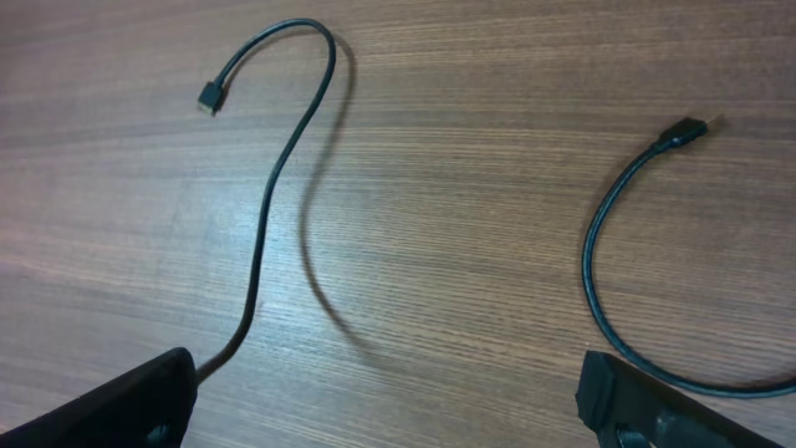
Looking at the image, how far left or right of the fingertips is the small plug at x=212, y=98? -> left: 163 mm
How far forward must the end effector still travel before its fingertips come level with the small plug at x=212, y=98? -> about 296 mm
